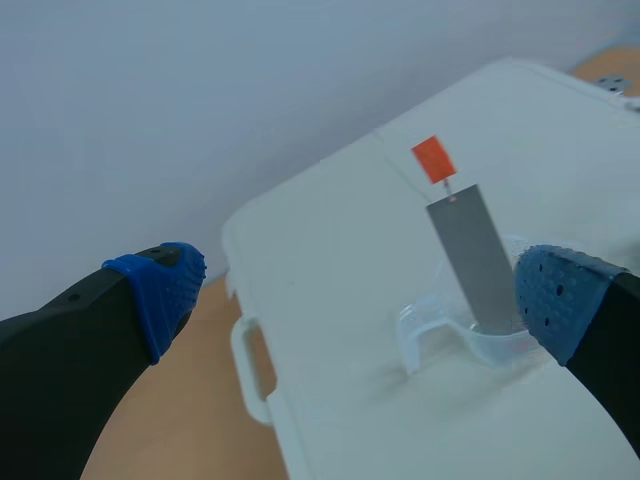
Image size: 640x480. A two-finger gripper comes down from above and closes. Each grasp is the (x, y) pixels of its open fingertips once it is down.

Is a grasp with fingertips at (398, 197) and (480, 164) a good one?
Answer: Yes

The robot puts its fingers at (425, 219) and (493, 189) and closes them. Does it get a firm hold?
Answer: No

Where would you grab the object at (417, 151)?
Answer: [[413, 191], [458, 166]]

